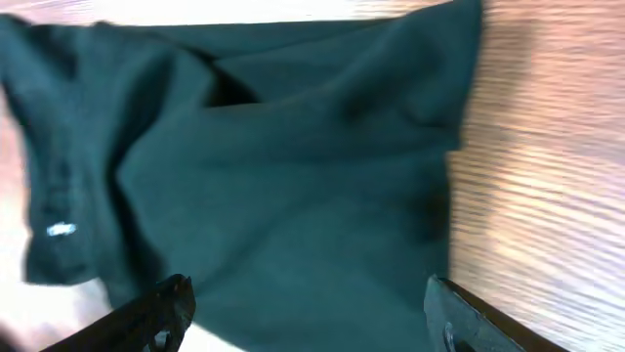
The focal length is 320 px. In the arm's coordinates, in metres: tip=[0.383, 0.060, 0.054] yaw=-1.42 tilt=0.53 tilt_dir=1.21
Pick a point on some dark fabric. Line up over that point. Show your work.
Dark fabric: pixel (239, 145)
Going straight down, the gripper lands at: (371, 227)
Error right in the image ~ -0.070 m
Error up in the image ~ 0.037 m
Image right, in the arm's axes = (cos(yaw), sin(yaw)) = (cos(-1.42), sin(-1.42)) = (0.150, -0.989)
Image up, in the arm's axes = (-sin(yaw), cos(yaw)) = (0.989, 0.150)
Move = error right * image right + error up * image up = -0.070 * (0.150, -0.989) + 0.037 * (0.989, 0.150) = (0.026, 0.075) m
Target = tip + move = (0.383, 0.060) + (0.026, 0.075) = (0.409, 0.135) m
Distance to move = sqrt(0.026**2 + 0.075**2) = 0.079 m
Lined up before moving (within 0.02 m)? 0.079 >= 0.02, so no
